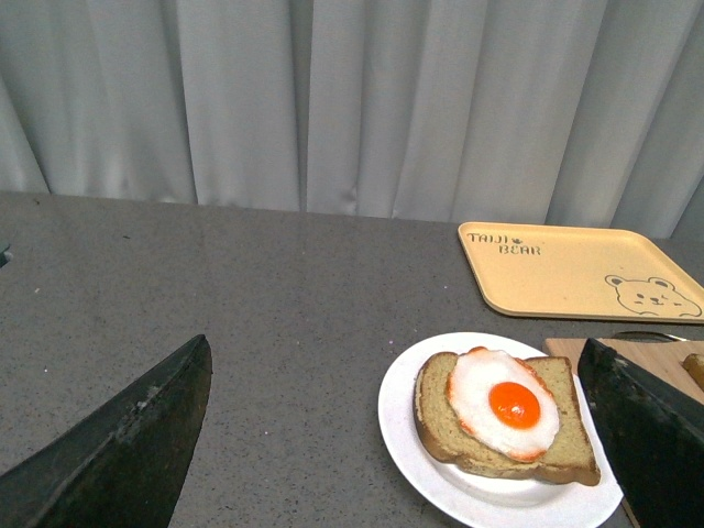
Next, the distance between the surface at x=388, y=138 and the surface at x=180, y=199. About 37.0 centimetres
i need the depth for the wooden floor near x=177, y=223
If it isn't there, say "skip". skip
At which pixel can you see a plate, and how far away, in cm? If it isn't there, say "skip". x=414, y=451, 34.9 centimetres
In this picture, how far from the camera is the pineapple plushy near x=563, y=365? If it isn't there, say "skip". skip
